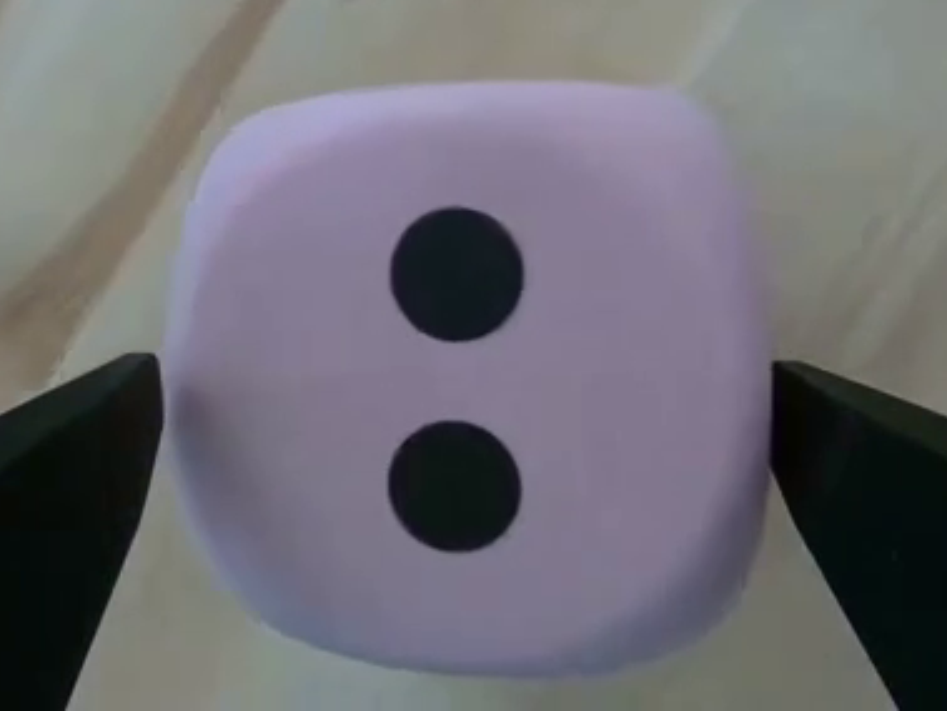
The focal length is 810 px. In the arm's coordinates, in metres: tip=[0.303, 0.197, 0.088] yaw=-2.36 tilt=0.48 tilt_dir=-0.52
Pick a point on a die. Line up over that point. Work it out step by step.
Die: pixel (462, 374)
Spot straight below the gripper: (461, 408)
Error right in the picture ≈ 0.001 m
Error up in the picture ≈ 0.005 m
Picture right, in the arm's axes = (cos(yaw), sin(yaw)) = (cos(-2.36), sin(-2.36)) = (-0.710, -0.704)
Picture up, in the arm's axes = (-sin(yaw), cos(yaw)) = (0.704, -0.710)
Move = error right * picture right + error up * picture up = 0.001 * (-0.710, -0.704) + 0.005 * (0.704, -0.710) = (0.003, -0.004) m
Target = tip + move = (0.303, 0.197) + (0.003, -0.004) = (0.306, 0.193) m
Distance to move = sqrt(0.003^2 + (-0.004)^2) = 0.005 m
Lined up before the move (within 0.02 m)? 0.005 < 0.02, so yes
